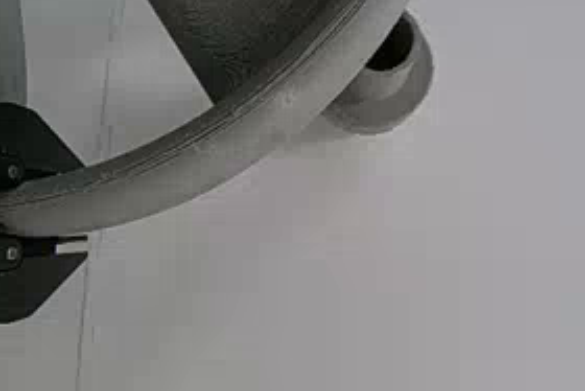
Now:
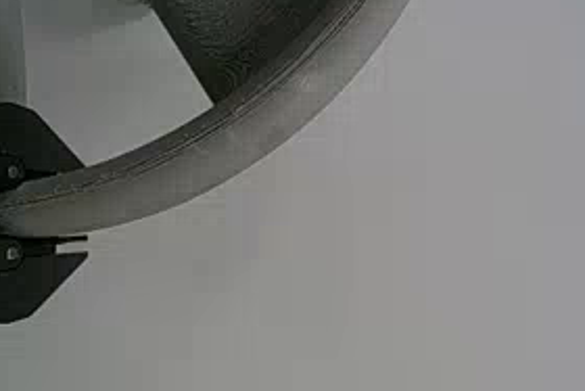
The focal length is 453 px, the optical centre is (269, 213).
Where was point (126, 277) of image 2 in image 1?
[295, 358]
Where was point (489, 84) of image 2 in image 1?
out of view
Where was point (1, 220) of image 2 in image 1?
on the gripper
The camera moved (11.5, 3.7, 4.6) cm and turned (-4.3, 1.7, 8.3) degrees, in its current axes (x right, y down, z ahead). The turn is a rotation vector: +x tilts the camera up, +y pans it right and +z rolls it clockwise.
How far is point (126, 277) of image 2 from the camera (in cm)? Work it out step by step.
Match in image 1: (295, 358)
Lens distortion: small
With the camera's turn undone = (295, 358) rotated by (4.3, -1.7, -8.3) degrees = (299, 317)
Disparity in x = 299 - 126 = 173 px
Pixels from centre = 299 - 269 = 30 px
Depth = (focal length * move right - pixels from centre * move ahead) / disparity = (453 * 11.5 - 30 * 4.6) / 173 = (5209.5 - 138) / 173 = 5071.5 / 173 = 29.3 cm
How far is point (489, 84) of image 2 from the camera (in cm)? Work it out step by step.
Match in image 1: out of view, so can't triangulate
Estimated depth: about 26.9 cm
